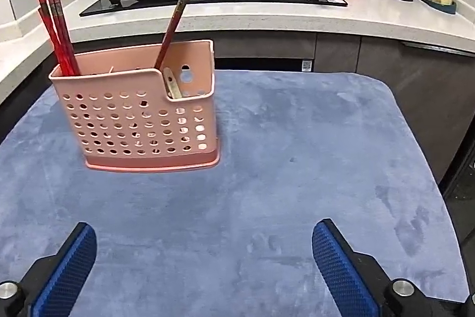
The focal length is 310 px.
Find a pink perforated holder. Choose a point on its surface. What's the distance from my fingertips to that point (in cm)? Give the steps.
Where the fingertips would meet: pixel (207, 230), depth ~ 12.9 cm
Pink perforated holder: pixel (142, 119), depth ~ 33.9 cm
Forward = object depth - fingertip depth = 33.9 - 12.9 = 21.0 cm
Right of the fingertips ~ -7.2 cm
Down from the fingertips ~ -6.5 cm
Straight-line distance = sqrt(forward**2 + right**2 + down**2) = sqrt(21.0**2 + (-7.2)**2 + (-6.5)**2) = 23.1 cm
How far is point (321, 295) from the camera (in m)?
0.253
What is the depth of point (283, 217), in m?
0.324
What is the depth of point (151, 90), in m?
0.312
